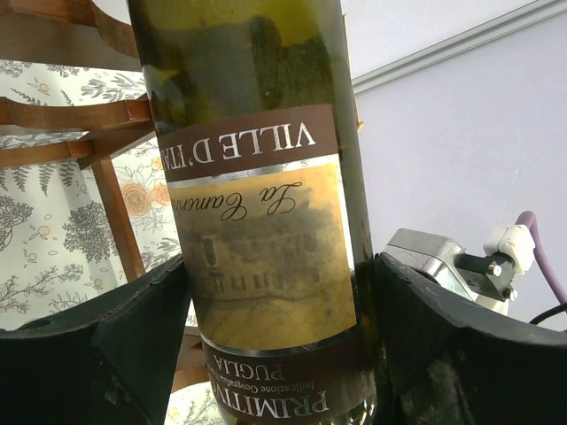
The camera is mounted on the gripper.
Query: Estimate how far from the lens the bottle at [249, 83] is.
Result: 3.8 inches
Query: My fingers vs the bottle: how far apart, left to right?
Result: left by 0.3 inches
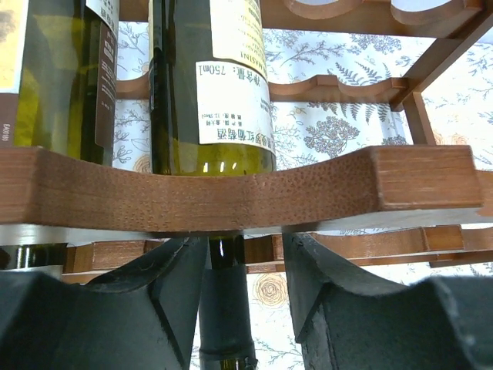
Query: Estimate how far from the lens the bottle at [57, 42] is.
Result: 6.2 inches
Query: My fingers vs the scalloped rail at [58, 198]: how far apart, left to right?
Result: left by 1.4 inches
